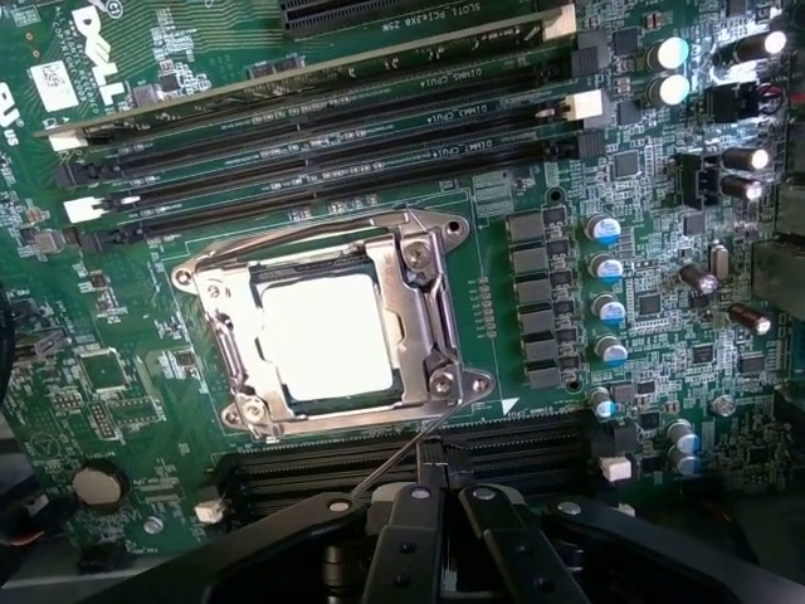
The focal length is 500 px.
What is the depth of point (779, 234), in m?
0.150
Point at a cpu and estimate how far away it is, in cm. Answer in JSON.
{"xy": [325, 334], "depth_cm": 16.6}
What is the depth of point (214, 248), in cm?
16.6
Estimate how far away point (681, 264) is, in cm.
15.7
